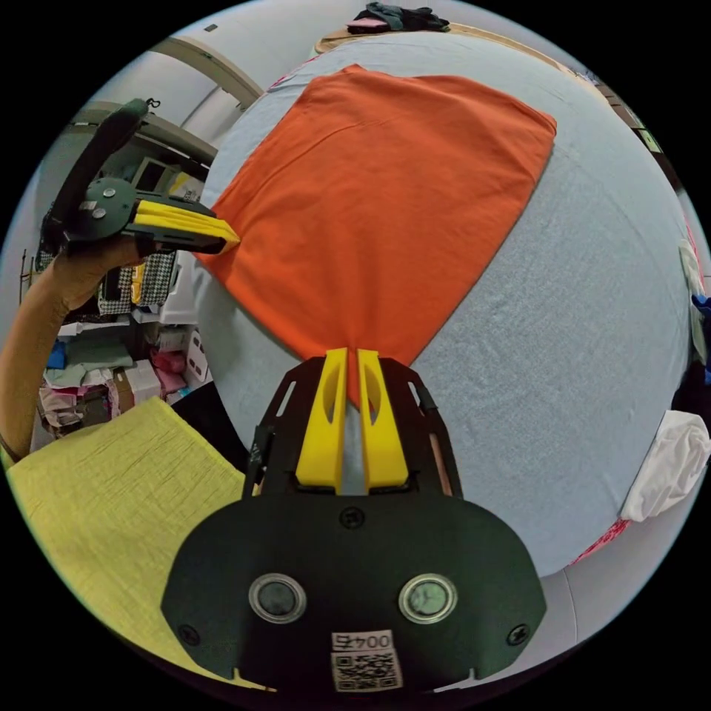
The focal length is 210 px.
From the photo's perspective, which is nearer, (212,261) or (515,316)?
(515,316)

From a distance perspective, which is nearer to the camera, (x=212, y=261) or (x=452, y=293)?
(x=452, y=293)

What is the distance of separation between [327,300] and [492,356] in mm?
229

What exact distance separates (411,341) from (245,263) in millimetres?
282

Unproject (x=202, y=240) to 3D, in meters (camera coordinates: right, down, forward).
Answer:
(-0.219, -0.167, 0.210)

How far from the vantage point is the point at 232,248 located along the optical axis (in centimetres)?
28.9

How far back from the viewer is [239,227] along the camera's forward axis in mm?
282

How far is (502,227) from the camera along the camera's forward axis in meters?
0.191

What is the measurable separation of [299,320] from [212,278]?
0.245 m

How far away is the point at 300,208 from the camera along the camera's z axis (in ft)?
0.819

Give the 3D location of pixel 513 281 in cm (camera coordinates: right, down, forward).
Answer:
(20.2, -10.0, 21.0)

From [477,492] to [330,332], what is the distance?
340 mm

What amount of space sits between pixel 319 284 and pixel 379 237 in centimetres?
10.0

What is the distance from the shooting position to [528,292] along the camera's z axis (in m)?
0.206

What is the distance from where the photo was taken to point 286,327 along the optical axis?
276 millimetres

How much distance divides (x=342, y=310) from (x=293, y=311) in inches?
2.80

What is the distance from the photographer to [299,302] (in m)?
0.271

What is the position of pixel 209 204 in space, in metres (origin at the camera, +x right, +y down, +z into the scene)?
(-0.335, -0.349, 0.311)

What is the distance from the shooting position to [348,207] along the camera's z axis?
23.3 cm

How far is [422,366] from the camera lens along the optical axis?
258 millimetres
